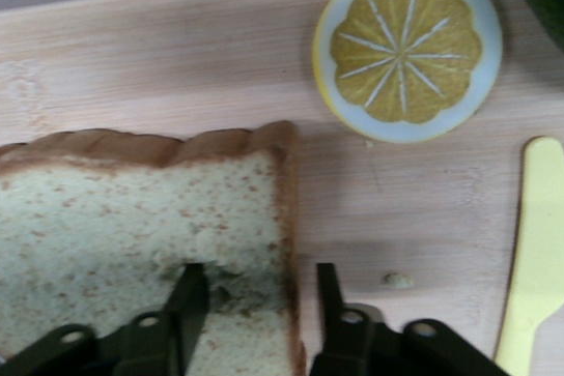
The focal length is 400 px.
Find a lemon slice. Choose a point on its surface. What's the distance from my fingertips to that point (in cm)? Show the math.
Where the fingertips would meet: at (261, 282), depth ≈ 16.4 cm
Lemon slice: at (409, 41), depth ≈ 12.6 cm
Ahead = object depth − fingertip depth = 12.6 − 16.4 = -3.8 cm
Right of the fingertips ≈ 4.9 cm
Down from the fingertips ≈ -8.9 cm
Distance = √(ahead² + right² + down²) = √((-3.8)² + 4.9² + (-8.9)²) = 10.8 cm
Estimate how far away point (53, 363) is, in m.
0.097
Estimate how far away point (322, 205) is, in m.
0.154
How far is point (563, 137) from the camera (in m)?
0.136
